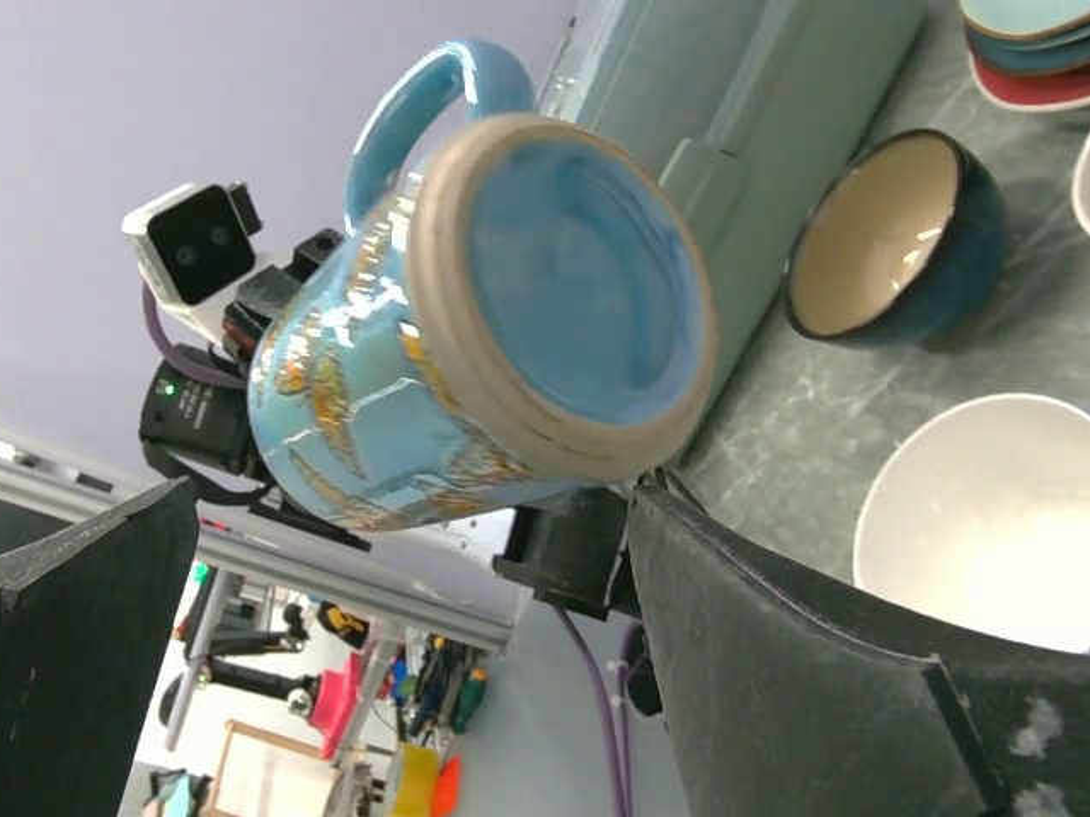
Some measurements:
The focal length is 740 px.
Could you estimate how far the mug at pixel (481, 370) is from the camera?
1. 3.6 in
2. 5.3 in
2

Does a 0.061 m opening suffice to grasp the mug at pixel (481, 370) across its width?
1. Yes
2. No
2

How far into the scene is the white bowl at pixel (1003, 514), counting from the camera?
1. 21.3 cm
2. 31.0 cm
2

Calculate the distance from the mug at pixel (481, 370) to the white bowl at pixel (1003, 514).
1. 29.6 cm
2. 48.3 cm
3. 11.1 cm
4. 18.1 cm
1

